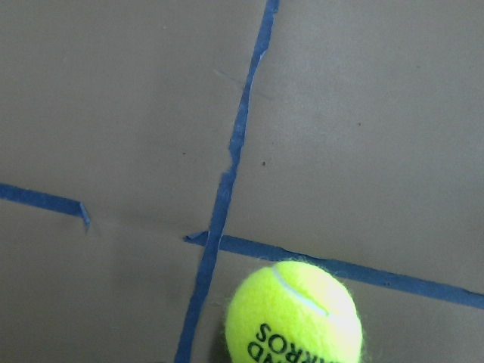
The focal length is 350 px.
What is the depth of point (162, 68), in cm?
25.8
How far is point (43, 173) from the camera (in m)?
0.238
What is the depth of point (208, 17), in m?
0.269
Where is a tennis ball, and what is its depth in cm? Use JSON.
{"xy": [291, 314], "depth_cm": 15.7}
